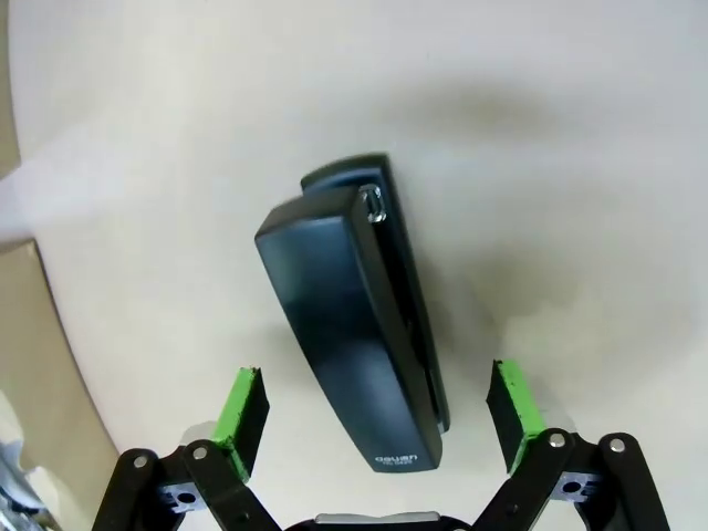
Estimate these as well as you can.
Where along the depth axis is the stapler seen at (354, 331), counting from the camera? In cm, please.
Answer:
10.8 cm
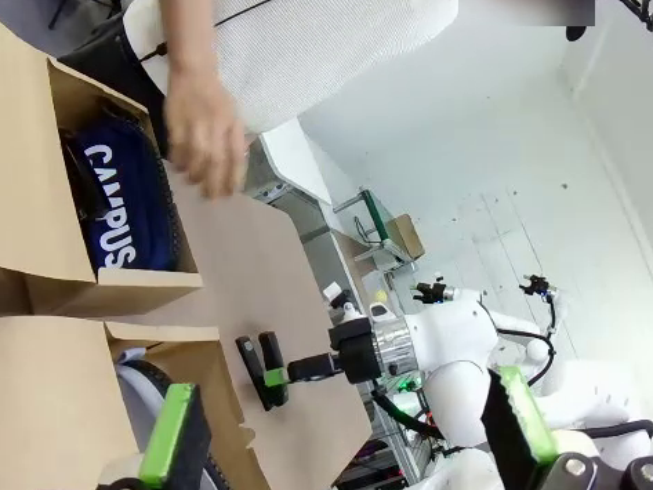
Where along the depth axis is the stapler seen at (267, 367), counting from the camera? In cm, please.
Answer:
73.8 cm
